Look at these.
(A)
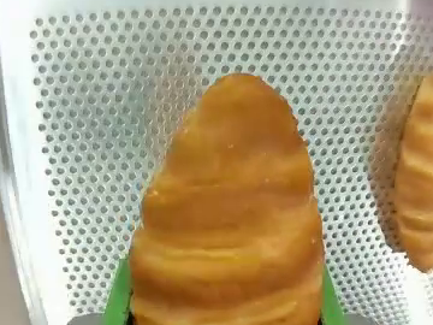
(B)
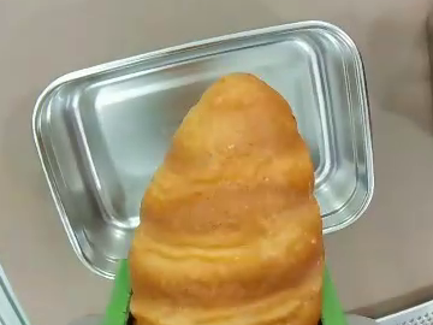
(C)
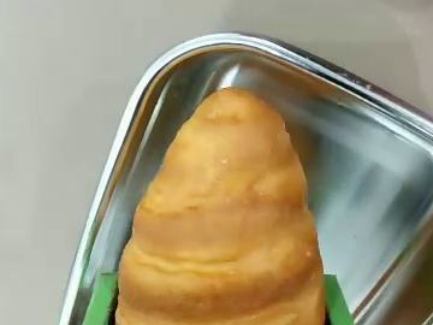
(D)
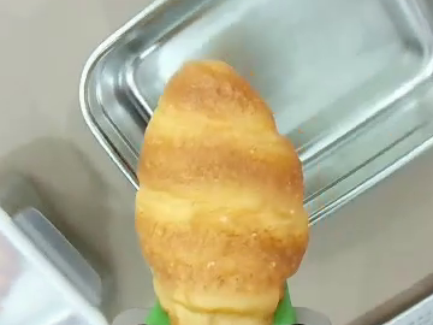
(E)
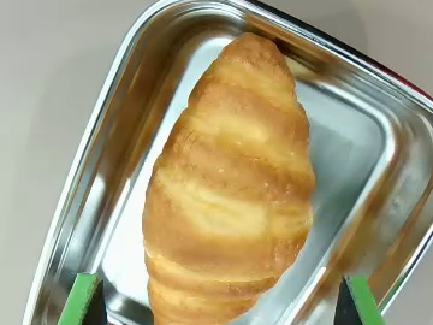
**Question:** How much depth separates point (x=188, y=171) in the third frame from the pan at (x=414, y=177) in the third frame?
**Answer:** 2.1 inches

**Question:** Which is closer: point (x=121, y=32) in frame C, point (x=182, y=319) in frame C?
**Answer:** point (x=182, y=319) in frame C

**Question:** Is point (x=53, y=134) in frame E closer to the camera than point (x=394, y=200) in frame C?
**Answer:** no

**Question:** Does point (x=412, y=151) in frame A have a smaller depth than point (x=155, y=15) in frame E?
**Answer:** no

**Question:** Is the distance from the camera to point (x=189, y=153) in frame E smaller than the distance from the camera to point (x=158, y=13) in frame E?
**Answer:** no

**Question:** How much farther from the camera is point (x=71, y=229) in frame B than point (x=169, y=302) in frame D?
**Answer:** 5.3 inches

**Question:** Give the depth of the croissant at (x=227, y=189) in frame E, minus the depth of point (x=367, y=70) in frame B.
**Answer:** -5.2 inches

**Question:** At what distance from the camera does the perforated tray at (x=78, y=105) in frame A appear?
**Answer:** 9.9 inches

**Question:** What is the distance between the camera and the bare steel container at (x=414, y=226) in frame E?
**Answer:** 6.0 inches

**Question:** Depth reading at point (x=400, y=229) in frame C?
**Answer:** 6.7 inches

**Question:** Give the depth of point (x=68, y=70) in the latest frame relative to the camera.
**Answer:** 7.7 inches

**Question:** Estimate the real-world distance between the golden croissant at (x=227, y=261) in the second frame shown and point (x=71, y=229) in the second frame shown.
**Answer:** 6.5 inches

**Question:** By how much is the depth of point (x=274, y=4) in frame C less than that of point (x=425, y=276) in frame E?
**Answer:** 2.2 inches

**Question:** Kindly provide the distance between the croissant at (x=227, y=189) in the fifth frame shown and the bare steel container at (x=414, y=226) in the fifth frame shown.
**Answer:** 2.9 inches

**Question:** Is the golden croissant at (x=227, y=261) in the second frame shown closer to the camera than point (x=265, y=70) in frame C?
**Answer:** yes

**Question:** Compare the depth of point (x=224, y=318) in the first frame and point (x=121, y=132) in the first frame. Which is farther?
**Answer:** point (x=121, y=132) in the first frame

